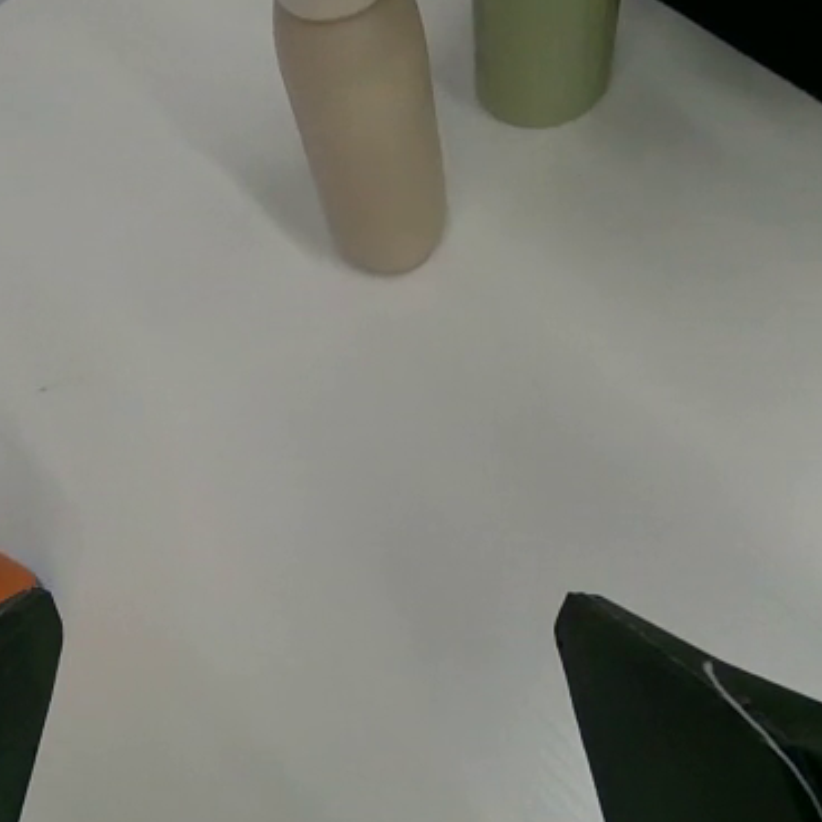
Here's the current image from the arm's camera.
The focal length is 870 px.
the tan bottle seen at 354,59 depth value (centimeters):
32.6
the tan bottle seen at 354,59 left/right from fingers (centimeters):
1.1 right
